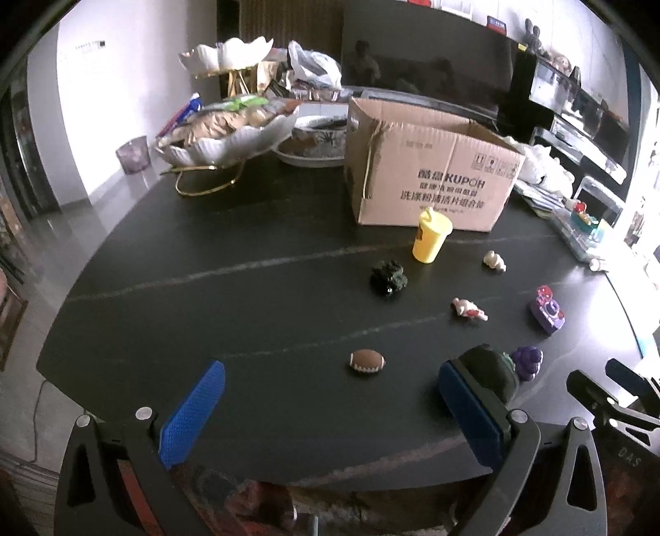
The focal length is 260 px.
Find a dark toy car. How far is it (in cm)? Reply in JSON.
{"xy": [388, 276], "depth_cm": 25.6}
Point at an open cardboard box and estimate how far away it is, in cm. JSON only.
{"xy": [429, 182], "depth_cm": 28.4}
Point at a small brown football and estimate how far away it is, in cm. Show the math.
Position in the image: (367, 361)
Endpoints: (349, 361), (385, 361)
Size in the image = 385 − 349 = 36 px
Real size ≈ 3.0 cm
Distance from the camera = focal length × real size ÷ size in the image = 260 × 3.0 ÷ 36 = 21.7 cm
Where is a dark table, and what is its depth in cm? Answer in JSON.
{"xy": [206, 289], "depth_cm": 26.1}
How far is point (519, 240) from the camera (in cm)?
35.5
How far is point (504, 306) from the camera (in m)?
0.264
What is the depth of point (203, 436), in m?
0.165
